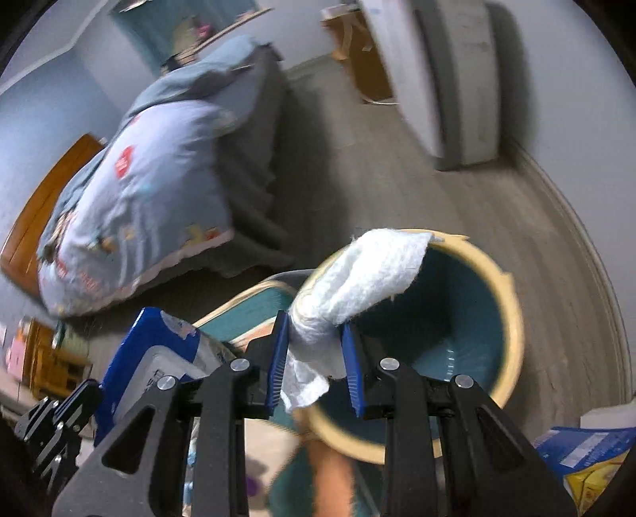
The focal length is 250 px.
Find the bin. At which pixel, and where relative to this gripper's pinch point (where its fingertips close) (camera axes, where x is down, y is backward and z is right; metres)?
[513,318], offset (0.022, -0.050, 0.197)

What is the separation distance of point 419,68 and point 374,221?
432 mm

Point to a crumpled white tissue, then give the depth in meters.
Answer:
(370, 275), 0.108 meters

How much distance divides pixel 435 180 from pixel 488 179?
0.569 ft

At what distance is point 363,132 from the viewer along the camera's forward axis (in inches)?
35.73

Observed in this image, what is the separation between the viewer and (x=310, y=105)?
1.30m

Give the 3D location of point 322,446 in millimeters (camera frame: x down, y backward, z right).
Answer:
(207, -215, 9)

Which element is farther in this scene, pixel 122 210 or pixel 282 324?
pixel 122 210

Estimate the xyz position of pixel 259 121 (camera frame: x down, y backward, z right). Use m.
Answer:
(-0.512, -0.782, -0.204)

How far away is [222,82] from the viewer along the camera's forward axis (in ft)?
1.65

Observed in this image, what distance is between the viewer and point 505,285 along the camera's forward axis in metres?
0.20

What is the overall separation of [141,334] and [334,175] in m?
0.79

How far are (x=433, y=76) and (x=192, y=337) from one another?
66.5 cm

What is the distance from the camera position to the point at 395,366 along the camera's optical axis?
0.241ft

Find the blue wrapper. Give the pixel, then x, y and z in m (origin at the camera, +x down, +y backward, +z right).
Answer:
(159,358), at (0.072, -0.143, -0.114)

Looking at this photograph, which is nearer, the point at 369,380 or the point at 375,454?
the point at 369,380

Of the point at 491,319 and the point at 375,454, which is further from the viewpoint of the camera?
the point at 491,319

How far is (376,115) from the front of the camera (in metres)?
0.95

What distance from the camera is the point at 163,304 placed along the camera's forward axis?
84.7 cm

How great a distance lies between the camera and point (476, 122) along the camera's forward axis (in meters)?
0.49
